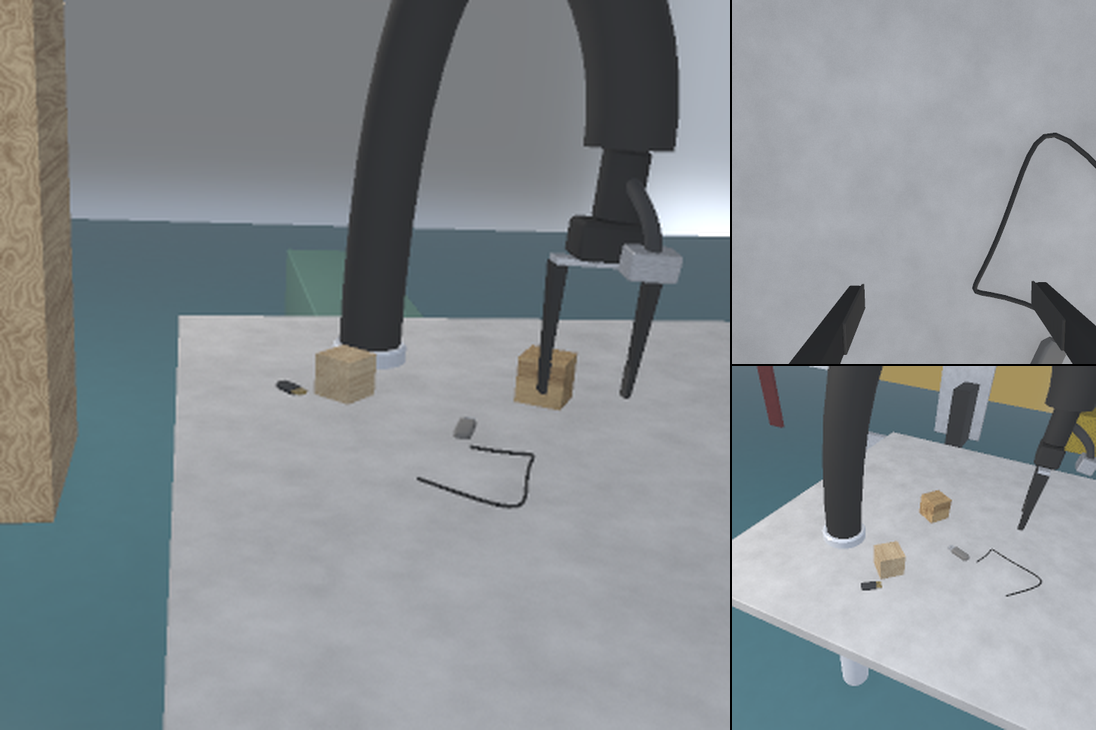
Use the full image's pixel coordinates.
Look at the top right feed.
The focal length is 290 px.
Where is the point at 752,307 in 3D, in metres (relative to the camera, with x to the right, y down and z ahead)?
(-0.114, 0.089, 0.211)

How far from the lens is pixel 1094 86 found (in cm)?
19.2

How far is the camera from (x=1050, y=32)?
0.618 feet

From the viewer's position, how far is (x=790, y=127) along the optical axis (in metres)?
0.196

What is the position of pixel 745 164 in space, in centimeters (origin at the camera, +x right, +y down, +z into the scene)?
(-11.2, -1.2, 19.9)

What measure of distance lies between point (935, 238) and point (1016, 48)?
14.0 cm

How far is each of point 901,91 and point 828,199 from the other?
88 mm

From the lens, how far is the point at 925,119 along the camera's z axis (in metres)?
0.195

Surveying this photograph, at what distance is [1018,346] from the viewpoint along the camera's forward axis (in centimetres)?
21.5

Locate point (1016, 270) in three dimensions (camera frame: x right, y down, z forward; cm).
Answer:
(7.5, 6.5, 20.8)

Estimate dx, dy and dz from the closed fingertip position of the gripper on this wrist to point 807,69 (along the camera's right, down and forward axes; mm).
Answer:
(-84, -122, 63)

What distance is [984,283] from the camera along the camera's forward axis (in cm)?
20.9

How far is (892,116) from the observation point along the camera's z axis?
0.195 m

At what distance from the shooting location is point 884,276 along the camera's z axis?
20.9cm

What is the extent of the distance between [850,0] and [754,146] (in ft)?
0.369

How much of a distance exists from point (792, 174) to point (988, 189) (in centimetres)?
13.4

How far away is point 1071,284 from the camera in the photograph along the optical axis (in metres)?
0.209

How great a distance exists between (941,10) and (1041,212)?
152mm

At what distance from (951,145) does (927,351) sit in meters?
0.152
